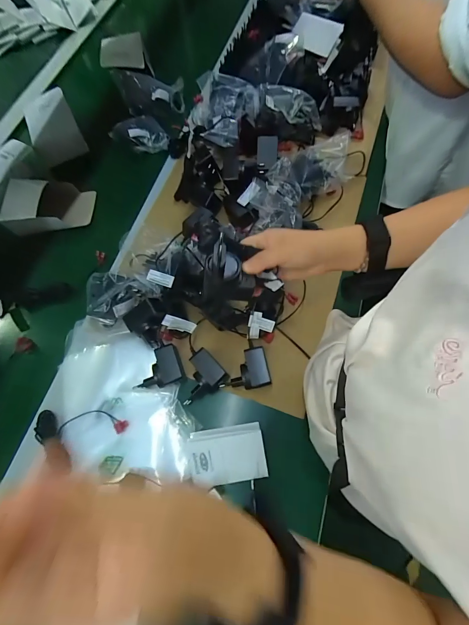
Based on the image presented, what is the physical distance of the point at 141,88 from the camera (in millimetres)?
665

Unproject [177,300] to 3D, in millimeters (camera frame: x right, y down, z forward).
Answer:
(-91, -19, 481)

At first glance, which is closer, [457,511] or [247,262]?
[457,511]

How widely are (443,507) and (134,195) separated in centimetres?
81.7

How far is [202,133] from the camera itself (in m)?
0.606

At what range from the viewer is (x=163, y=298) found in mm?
491

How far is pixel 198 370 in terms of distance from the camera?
448mm

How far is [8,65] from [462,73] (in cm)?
113.9

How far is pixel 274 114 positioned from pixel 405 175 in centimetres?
27.5

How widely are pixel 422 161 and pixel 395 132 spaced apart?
9.1 cm

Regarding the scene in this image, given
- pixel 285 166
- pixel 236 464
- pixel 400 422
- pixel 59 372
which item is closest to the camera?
pixel 400 422

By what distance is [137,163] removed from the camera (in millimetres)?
721

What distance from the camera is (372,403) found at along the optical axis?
0.246 m

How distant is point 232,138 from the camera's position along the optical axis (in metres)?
0.601

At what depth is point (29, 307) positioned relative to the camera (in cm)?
54.7

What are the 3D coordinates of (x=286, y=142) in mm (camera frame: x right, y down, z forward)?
(109, -356, 626)

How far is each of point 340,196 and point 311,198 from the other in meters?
0.060

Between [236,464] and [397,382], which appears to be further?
[236,464]

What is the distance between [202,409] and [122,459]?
134 mm

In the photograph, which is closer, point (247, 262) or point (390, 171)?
point (247, 262)

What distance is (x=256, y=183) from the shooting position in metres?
0.531

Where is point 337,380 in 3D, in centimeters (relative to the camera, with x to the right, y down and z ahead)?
(11.8, 7.8, 34.2)

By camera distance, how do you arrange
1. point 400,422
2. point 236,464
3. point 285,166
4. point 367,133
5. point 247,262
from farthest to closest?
point 367,133 → point 285,166 → point 236,464 → point 247,262 → point 400,422
